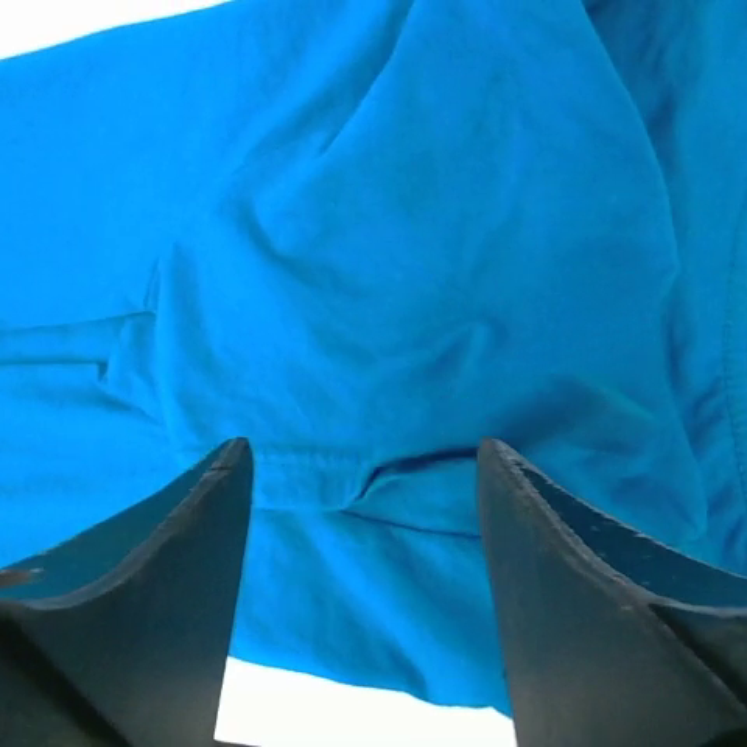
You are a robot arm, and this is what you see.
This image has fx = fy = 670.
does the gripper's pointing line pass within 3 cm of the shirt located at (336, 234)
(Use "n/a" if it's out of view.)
Yes.
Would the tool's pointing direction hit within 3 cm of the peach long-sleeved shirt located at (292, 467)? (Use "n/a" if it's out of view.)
n/a
